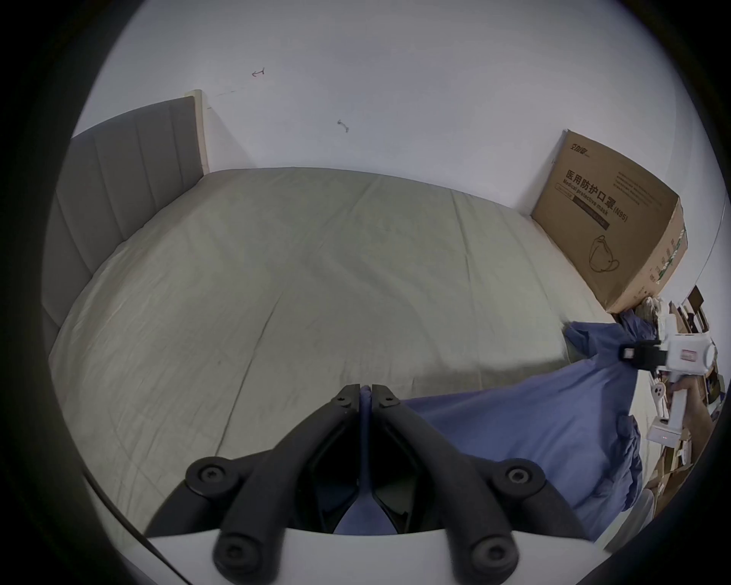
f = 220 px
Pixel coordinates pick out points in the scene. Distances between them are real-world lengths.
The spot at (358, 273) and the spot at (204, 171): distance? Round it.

around 0.88 m

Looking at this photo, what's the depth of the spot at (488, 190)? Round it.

around 0.77 m

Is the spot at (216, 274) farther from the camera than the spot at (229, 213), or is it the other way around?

the spot at (229, 213)

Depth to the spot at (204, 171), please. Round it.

around 0.64 m

